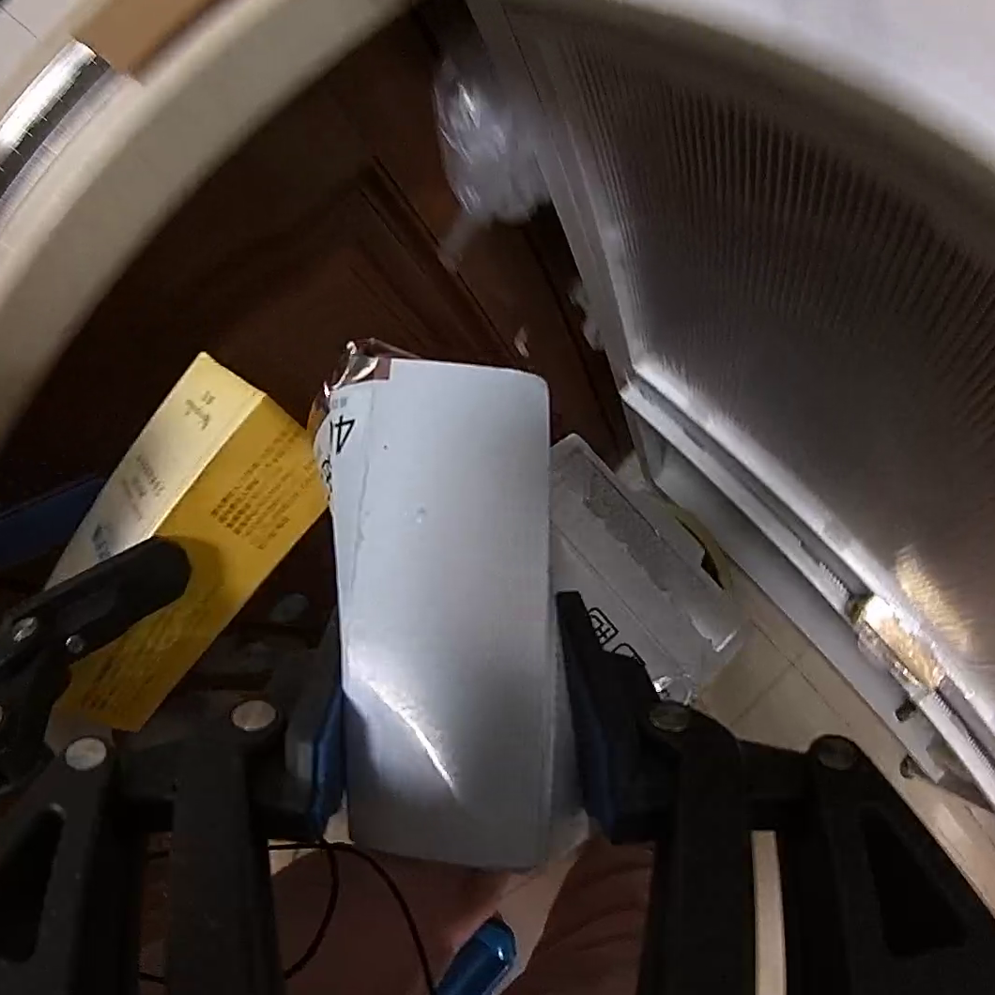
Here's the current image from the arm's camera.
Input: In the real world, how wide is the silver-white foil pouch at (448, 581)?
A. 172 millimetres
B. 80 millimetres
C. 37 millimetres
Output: C
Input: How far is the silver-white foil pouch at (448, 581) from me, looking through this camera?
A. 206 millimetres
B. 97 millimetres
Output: B
